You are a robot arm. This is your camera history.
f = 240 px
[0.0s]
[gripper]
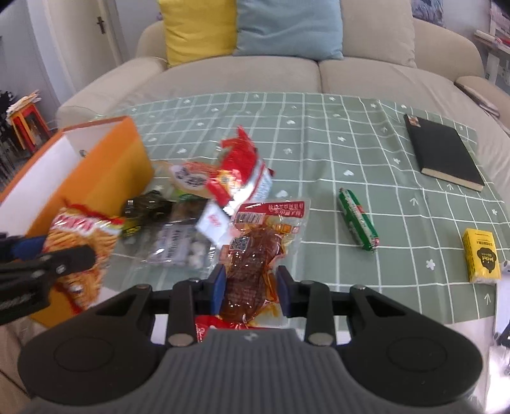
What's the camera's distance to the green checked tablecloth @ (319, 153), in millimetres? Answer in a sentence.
The distance between the lens and the green checked tablecloth @ (319, 153) is 366 mm.
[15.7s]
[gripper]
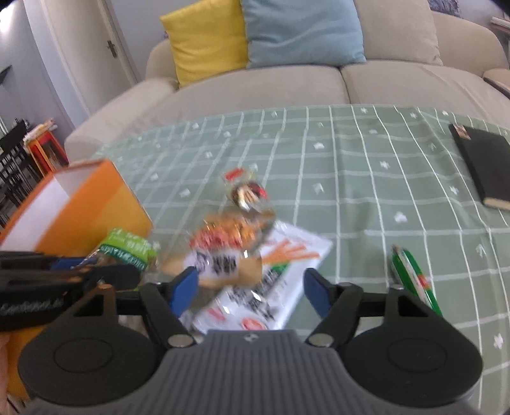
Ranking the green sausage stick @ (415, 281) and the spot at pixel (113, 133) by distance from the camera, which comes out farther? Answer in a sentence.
From the camera's viewpoint, the farther of the green sausage stick @ (415, 281) and the spot at pixel (113, 133) is the spot at pixel (113, 133).
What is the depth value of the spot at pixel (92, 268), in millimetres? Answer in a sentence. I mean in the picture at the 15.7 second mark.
From where the picture was taken, the spot at pixel (92, 268) is about 117 mm away.
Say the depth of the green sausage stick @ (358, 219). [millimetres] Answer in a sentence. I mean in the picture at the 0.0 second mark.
The camera depth at the green sausage stick @ (358, 219) is 249 mm.
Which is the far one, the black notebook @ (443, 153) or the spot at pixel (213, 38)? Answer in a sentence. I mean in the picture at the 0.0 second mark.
Of the black notebook @ (443, 153) and the spot at pixel (213, 38), the one sitting further away is the spot at pixel (213, 38).
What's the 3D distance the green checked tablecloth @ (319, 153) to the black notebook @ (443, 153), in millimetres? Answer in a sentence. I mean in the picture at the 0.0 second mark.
The Euclidean distance from the green checked tablecloth @ (319, 153) to the black notebook @ (443, 153) measures 252 mm.
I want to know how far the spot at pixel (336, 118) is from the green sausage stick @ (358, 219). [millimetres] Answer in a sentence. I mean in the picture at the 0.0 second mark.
Going straight from the spot at pixel (336, 118) to the green sausage stick @ (358, 219) covers 285 mm.
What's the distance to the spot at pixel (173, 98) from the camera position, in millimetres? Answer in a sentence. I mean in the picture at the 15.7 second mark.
Along the camera's viewing axis, the spot at pixel (173, 98) is 784 mm out.
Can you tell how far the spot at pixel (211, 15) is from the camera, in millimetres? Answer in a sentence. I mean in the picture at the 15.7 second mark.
The picture puts the spot at pixel (211, 15) at a depth of 724 mm.
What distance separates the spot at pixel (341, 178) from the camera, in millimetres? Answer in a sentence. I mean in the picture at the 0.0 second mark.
The spot at pixel (341, 178) has a depth from the camera of 322 mm.
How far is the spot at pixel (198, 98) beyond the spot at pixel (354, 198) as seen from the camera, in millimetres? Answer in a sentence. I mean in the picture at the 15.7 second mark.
The range offset of the spot at pixel (198, 98) beyond the spot at pixel (354, 198) is 417 mm.
